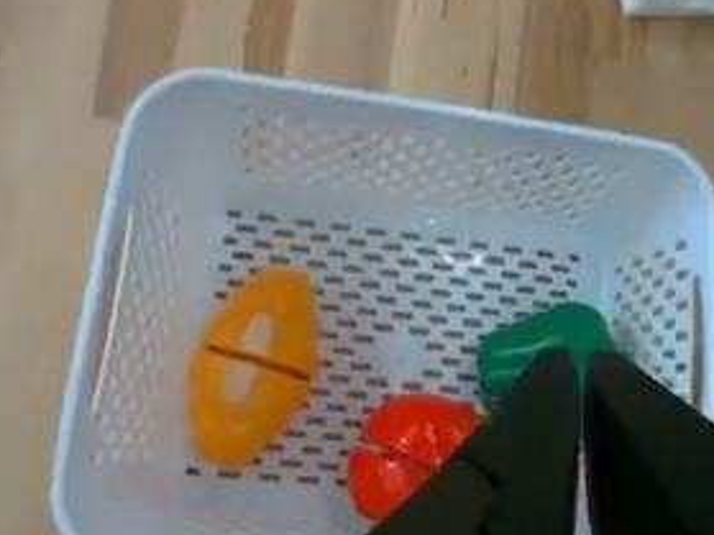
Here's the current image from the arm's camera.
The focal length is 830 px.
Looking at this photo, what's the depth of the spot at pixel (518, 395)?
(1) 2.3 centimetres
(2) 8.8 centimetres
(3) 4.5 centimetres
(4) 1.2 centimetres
(2)
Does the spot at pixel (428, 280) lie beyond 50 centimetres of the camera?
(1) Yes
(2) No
(2)
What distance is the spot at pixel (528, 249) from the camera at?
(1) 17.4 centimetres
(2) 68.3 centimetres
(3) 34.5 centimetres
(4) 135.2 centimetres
(3)
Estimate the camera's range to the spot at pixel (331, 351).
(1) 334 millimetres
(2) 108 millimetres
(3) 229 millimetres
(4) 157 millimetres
(1)
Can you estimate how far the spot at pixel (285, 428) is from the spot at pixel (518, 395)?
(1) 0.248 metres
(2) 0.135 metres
(1)
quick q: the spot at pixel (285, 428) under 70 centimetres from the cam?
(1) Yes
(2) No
(1)
